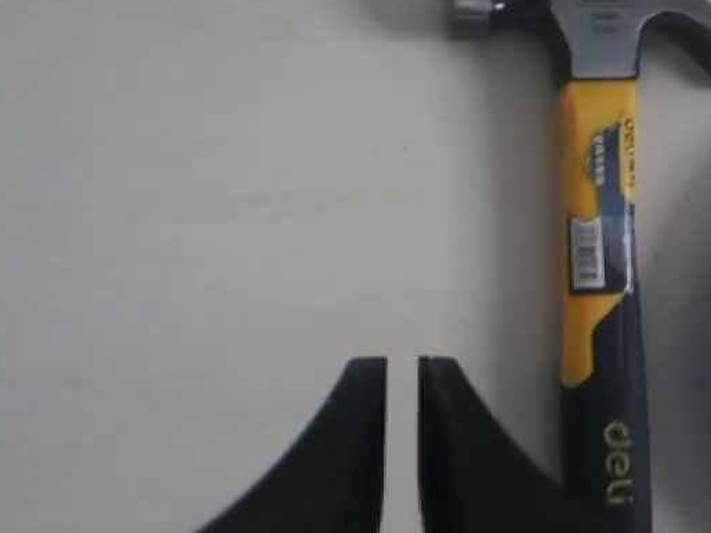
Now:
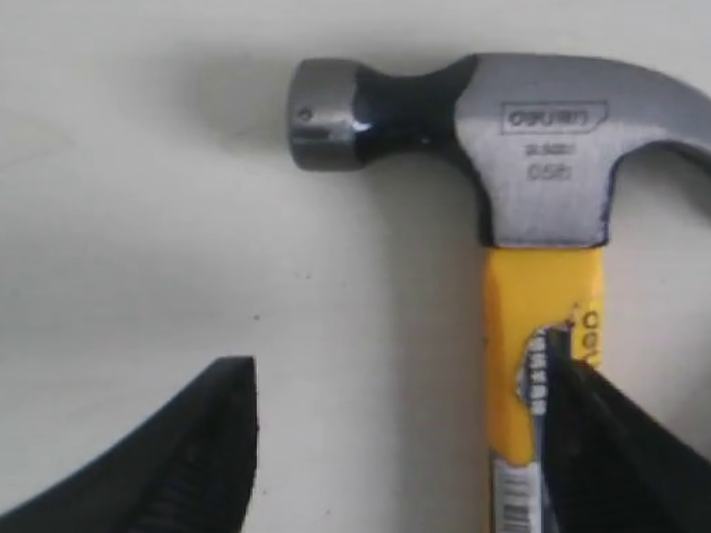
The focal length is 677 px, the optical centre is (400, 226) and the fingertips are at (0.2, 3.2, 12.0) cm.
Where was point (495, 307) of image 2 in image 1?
[572, 116]
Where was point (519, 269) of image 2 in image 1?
[586, 92]
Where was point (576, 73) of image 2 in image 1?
out of view
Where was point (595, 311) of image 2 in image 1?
[632, 118]
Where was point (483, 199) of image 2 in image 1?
[560, 54]
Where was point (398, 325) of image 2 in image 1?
[498, 153]
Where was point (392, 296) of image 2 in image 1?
[494, 134]
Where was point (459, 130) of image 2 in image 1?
[552, 5]
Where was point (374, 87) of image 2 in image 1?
out of view
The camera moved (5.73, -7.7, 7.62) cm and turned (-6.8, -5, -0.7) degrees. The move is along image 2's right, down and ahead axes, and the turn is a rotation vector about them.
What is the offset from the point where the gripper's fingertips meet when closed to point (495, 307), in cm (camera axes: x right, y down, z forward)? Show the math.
Match in image 1: (572, 116)
Lens distortion: small
With the camera's turn undone = (572, 116) rotated by (6.8, 5, 0.7) degrees = (644, 30)
Parallax in y = 30 - 307 = -277 px
Pixels from centre = 30 - 226 = -196 px
Depth = (focal length * move down - pixels from centre * move ahead) / parallax = (677 * (-7.7) - (-196) * 7.62) / (-277) = (-5212.9 - (-1493.52)) / (-277) = -3719.38 / (-277) = 13.4 cm
Right of the camera = (x - centre x) * depth / focal length = (495 - 400) * 13.4 / 677 = 1.9 cm
Down from the camera = (y - centre y) * depth / focal length = (307 - 226) * 13.4 / 677 = 1.6 cm
From the fingertips = (right, down, depth) - fingertips = (1.9, 1.6, 13.4) - (0.2, 3.2, 12.0) = (1.7, -1.6, 1.4) cm
Between the fingers? no
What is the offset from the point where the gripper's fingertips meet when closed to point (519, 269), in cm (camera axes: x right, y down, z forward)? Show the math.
Match in image 1: (586, 92)
Lens distortion: small
With the camera's turn undone = (586, 92) rotated by (6.8, 5, 0.7) degrees = (661, 4)
Parallax in y = 4 - 269 = -265 px
Pixels from centre = 4 - 226 = -222 px
Depth = (focal length * move down - pixels from centre * move ahead) / parallax = (677 * (-7.7) - (-222) * 7.62) / (-265) = (-5212.9 - (-1691.64)) / (-265) = -3521.26 / (-265) = 13.3 cm
Right of the camera = (x - centre x) * depth / focal length = (519 - 400) * 13.3 / 677 = 2.3 cm
Down from the camera = (y - centre y) * depth / focal length = (269 - 226) * 13.3 / 677 = 0.8 cm
From the fingertips = (right, down, depth) - fingertips = (2.3, 0.8, 13.3) - (0.2, 3.2, 12.0) = (2.1, -2.4, 1.3) cm
Between the fingers? no
